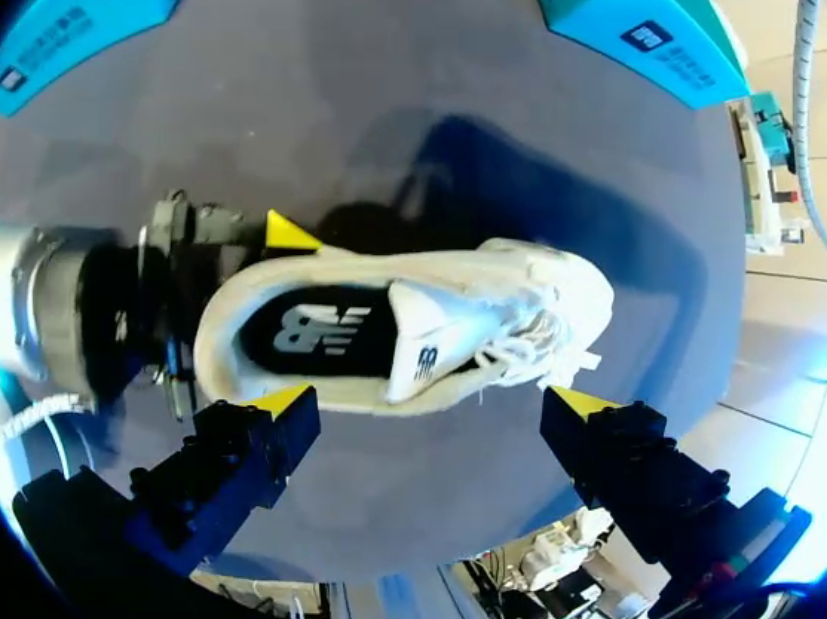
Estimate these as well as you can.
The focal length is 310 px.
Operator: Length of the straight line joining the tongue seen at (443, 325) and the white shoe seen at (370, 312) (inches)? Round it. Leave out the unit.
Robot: 3
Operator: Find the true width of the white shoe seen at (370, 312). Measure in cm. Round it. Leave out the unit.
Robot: 7
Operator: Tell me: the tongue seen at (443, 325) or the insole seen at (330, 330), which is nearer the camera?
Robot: tongue
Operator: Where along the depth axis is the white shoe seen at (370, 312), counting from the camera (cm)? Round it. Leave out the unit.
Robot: 19
